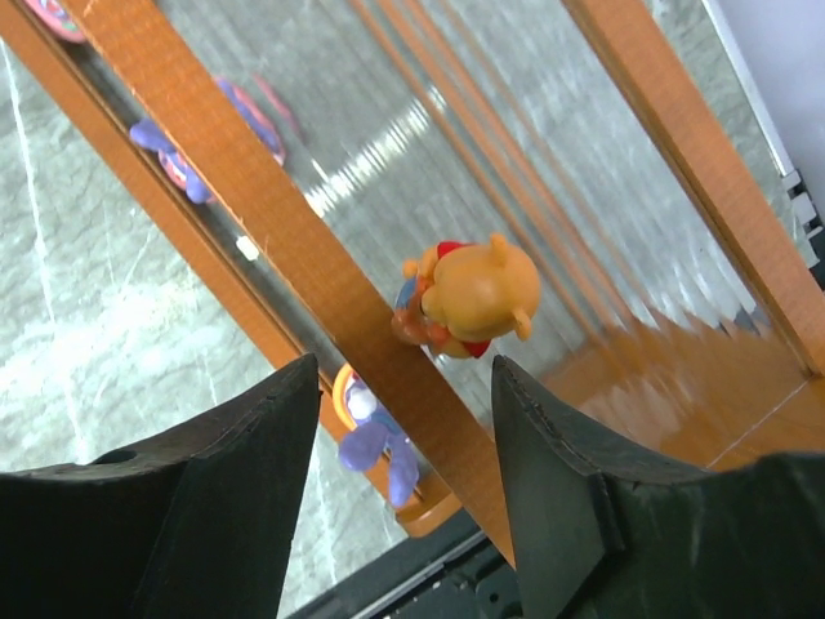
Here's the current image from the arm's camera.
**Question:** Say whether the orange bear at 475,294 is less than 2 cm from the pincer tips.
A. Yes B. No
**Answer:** B. No

